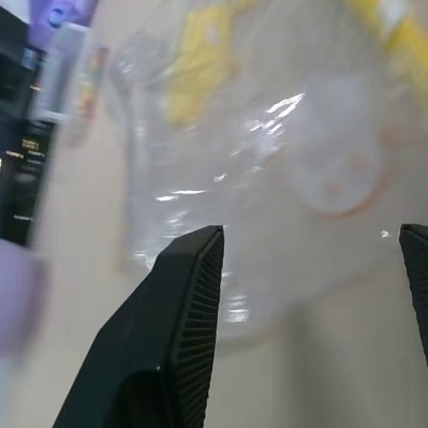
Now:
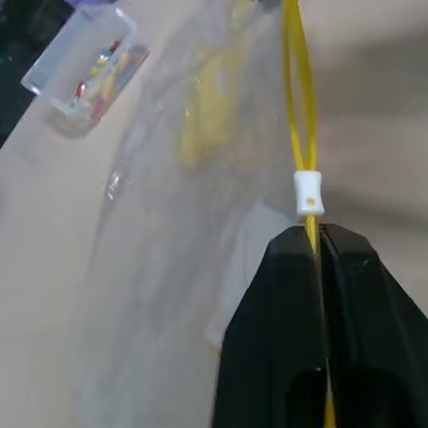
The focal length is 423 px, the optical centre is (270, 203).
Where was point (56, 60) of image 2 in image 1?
[50, 93]
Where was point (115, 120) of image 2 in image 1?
[100, 107]
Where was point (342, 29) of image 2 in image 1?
out of view
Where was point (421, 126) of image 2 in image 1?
out of view
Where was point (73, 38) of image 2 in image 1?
[56, 70]
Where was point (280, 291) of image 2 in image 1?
on the gripper
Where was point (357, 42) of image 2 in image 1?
out of view
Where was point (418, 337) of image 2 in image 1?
on the gripper
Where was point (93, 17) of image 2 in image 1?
[64, 46]
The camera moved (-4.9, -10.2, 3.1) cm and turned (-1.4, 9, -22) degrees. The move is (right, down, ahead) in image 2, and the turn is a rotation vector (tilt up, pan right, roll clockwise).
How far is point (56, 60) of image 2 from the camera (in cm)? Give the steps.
Same point in image 1: (50, 93)
Lens distortion: small
Corrected for the turn = (50, 93) rotated by (1.4, -9, 22) degrees = (25, -24)
Parallax in y = -24 − 60 = -84 px
Pixels from centre = -24 − 203 = -227 px
Depth = (focal length × move down − pixels from centre × move ahead) / parallax = (423 × (-10.2) − (-227) × 3.1) / (-84) = (-4314.6 − (-703.7)) / (-84) = -3610.9 / (-84) = 43.0 cm
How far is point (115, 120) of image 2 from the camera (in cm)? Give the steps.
Same point in image 1: (100, 107)
Lens distortion: small
Corrected for the turn = (100, 107) rotated by (1.4, -9, 22) degrees = (73, 14)
Parallax in y = 14 − 120 = -106 px
Pixels from centre = 14 − 203 = -189 px
Depth = (focal length × move down − pixels from centre × move ahead) / parallax = (423 × (-10.2) − (-189) × 3.1) / (-106) = (-4314.6 − (-585.9)) / (-106) = -3728.7 / (-106) = 35.2 cm
